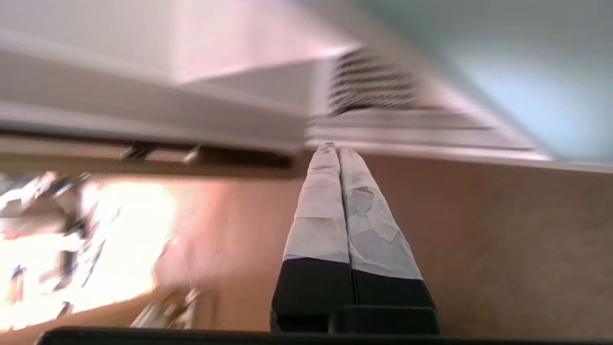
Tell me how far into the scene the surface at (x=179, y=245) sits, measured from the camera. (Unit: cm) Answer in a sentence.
From where the picture was taken, the surface at (x=179, y=245) is about 175.2 centimeters away.

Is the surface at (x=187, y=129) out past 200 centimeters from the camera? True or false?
False.

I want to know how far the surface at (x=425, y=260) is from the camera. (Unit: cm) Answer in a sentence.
The picture puts the surface at (x=425, y=260) at a depth of 82.2 centimeters.

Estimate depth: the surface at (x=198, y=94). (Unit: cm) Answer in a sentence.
The surface at (x=198, y=94) lies at roughly 74.1 centimeters from the camera.

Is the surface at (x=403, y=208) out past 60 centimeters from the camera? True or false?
True.

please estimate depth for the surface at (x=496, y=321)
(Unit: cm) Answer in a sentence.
The surface at (x=496, y=321) lies at roughly 70.7 centimeters from the camera.

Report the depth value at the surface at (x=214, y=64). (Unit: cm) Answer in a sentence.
Measured from the camera, the surface at (x=214, y=64) is 55.7 centimeters away.

